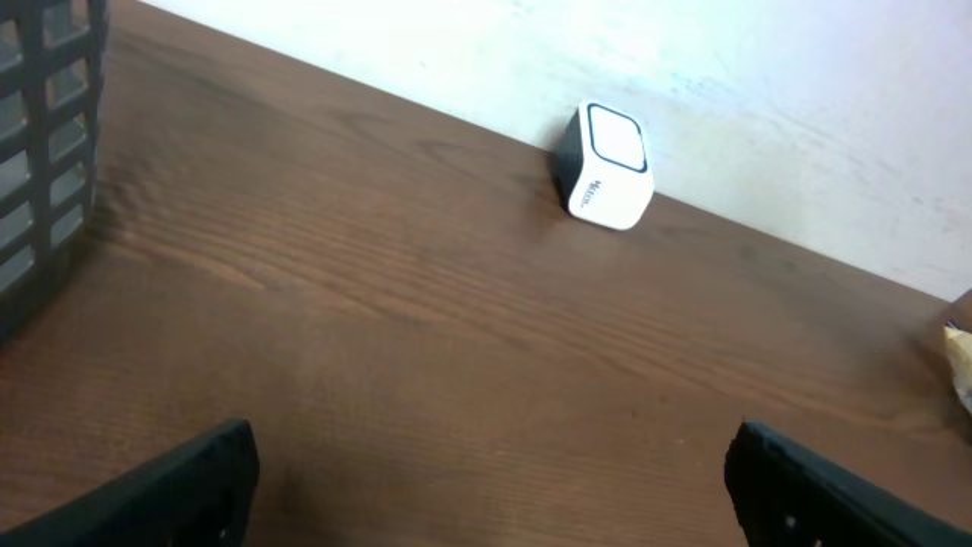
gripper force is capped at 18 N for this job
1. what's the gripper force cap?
18 N
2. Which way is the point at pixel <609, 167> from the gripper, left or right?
right
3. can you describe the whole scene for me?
two dark gripper fingers reach in from the bottom over a brown wood-grain table. a small white and dark boxy device sits near a pale wall at the back. part of a grey slotted basket shows on the left, and something is cut off at the right edge.
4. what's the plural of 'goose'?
geese
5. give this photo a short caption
gripper over a wooden table
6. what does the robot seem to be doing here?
maybe approaching an object to grasp it
